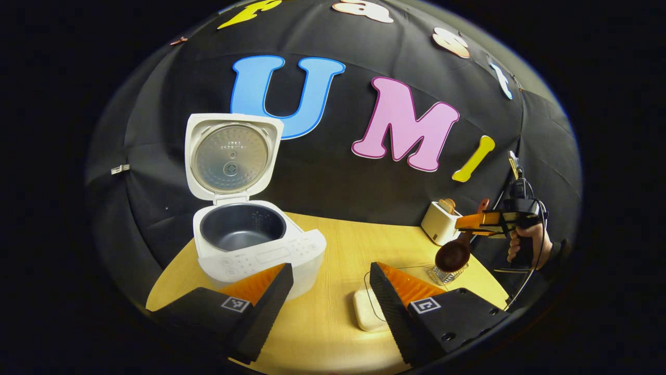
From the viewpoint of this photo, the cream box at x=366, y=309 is 291 millimeters away.
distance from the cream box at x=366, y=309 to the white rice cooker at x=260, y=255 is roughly 285 millimeters
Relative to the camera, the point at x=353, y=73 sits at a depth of 355 millimeters.
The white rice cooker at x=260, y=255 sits 213 millimeters from the camera.
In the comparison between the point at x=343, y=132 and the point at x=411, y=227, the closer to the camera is the point at x=343, y=132.
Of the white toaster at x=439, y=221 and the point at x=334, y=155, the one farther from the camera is the white toaster at x=439, y=221.
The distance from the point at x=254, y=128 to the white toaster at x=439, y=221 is 791 millimeters.
